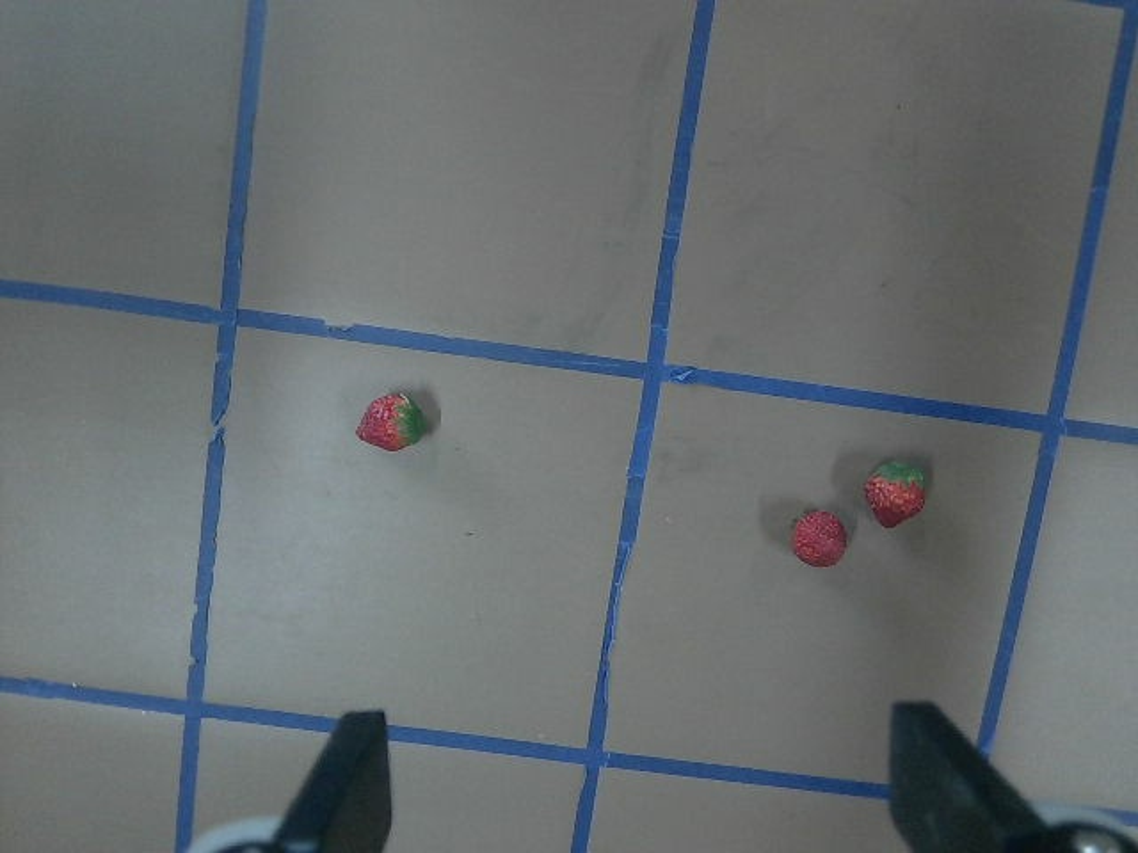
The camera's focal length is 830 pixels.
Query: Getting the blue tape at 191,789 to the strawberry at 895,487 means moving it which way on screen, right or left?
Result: right
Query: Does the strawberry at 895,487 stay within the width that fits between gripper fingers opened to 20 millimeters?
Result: no
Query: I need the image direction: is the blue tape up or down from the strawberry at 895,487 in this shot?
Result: down
